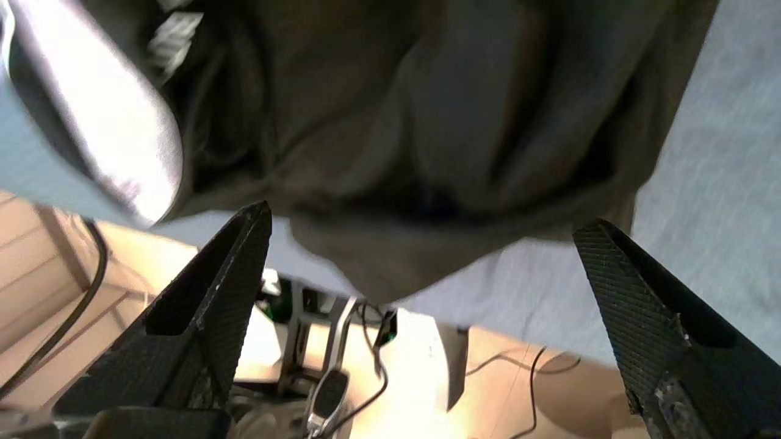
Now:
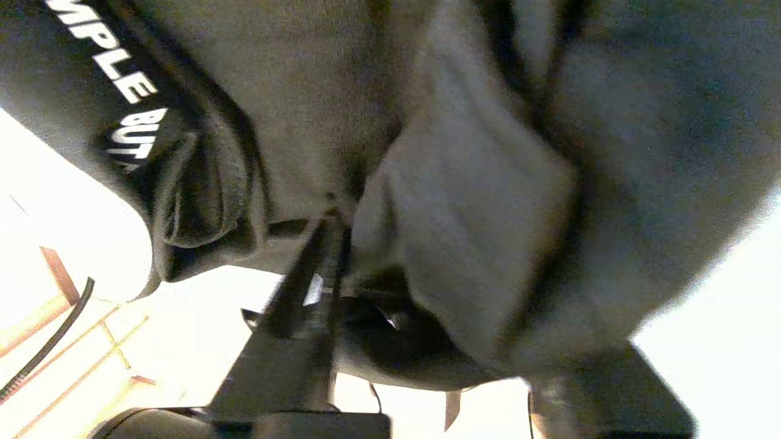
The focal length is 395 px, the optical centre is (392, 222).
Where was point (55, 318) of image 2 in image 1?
[66, 305]
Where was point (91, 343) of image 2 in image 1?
[102, 330]
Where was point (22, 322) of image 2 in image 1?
[36, 309]
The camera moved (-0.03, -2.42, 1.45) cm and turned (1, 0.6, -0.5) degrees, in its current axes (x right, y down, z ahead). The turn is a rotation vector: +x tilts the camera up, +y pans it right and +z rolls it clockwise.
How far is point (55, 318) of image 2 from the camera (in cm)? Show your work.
Same point in image 1: (66, 305)
Lens distortion: small
Corrected for the turn = (66, 305) rotated by (-1, -0.6, 0.5) degrees = (57, 310)
Disparity in y = 310 - 318 = -8 px, too small to triangulate
Depth by eye ≈ 140.3 cm
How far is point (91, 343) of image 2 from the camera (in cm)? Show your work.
Same point in image 1: (102, 330)
Lens distortion: small
Corrected for the turn = (102, 330) rotated by (-1, -0.6, 0.5) degrees = (93, 336)
Disparity in y = 336 - 343 = -7 px, too small to triangulate
Depth by eye ≈ 138.8 cm
